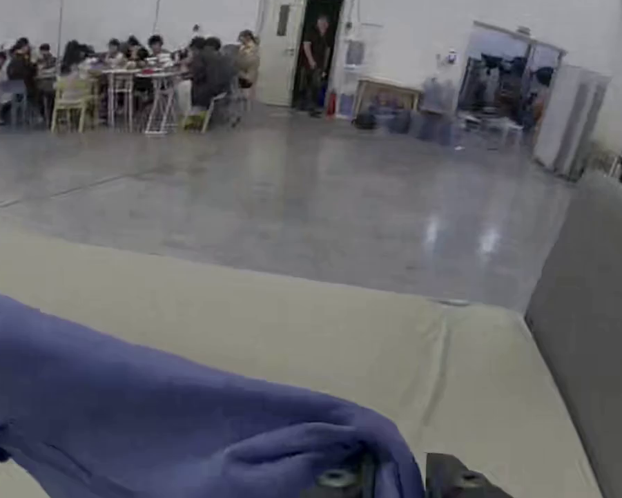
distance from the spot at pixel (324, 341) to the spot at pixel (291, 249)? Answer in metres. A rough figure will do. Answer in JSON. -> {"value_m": 1.48}
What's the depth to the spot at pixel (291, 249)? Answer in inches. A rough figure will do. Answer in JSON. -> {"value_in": 95}
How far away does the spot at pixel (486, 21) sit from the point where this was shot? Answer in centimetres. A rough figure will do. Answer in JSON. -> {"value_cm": 528}
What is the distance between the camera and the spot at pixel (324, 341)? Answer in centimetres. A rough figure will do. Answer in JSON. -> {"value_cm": 94}
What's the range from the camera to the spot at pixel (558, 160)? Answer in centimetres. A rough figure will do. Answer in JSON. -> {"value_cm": 517}
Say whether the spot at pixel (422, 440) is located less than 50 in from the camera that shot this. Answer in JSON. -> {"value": true}
